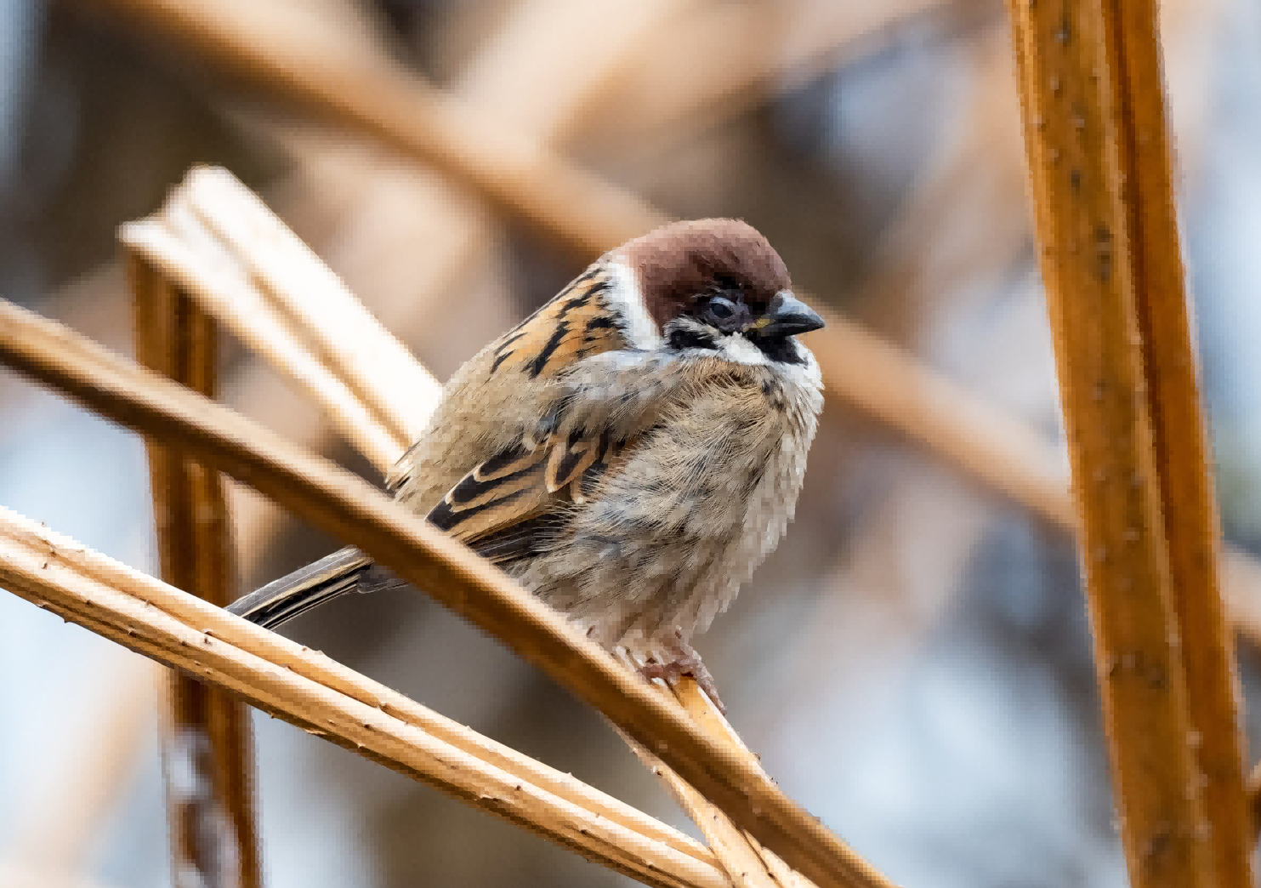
the dry reed stalk at pixel (285, 310) range from camera: 29 cm.
the bird range from camera: 32 cm.
width (the bird): 8 cm.
gripper opening for the dry reed stalk at pixel (285, 310): 2 cm.
d(the bird at pixel (616, 446), the dry reed stalk at pixel (285, 310)): 6 cm.
